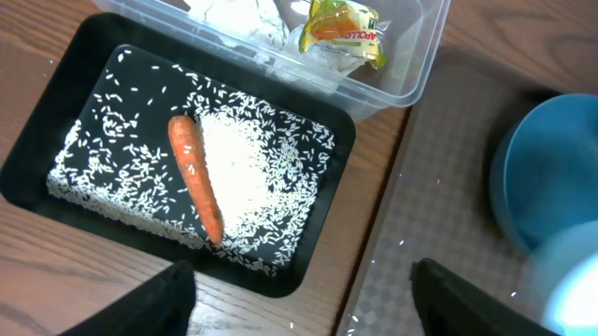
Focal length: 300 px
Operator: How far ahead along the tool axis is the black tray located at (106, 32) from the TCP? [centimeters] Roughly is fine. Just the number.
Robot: 25
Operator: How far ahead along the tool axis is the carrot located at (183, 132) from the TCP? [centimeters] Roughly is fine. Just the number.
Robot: 20
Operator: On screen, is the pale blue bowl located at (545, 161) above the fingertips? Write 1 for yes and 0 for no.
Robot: 1
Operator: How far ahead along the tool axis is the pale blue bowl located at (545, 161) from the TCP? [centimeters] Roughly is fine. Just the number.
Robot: 26
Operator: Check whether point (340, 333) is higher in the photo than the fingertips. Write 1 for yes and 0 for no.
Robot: 0
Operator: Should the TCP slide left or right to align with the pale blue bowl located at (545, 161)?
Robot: right
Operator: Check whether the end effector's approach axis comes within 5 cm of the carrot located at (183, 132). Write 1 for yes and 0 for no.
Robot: 0
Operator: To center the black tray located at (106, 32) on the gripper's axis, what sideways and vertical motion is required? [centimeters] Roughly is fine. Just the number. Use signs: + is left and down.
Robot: [19, -6]
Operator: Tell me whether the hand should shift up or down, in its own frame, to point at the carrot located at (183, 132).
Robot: down
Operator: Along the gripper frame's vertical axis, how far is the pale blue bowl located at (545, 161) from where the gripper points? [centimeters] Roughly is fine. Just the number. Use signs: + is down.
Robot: 8
